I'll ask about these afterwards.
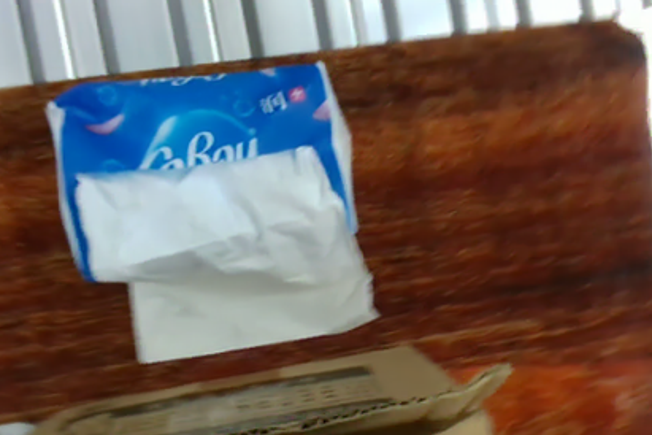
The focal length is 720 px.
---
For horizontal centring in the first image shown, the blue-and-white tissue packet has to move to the right.
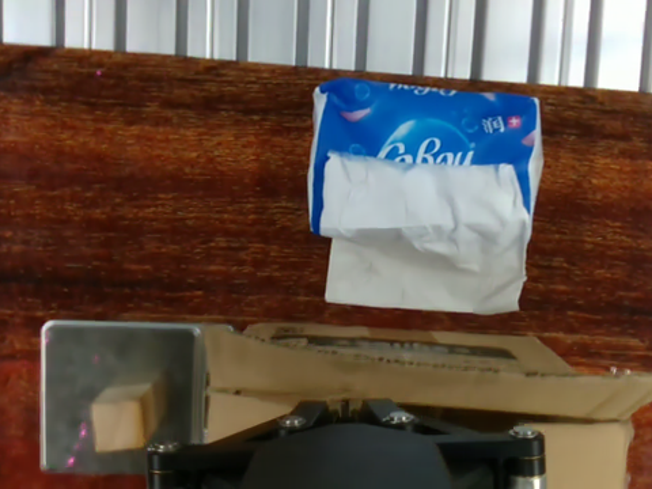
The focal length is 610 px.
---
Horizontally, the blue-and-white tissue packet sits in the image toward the right.
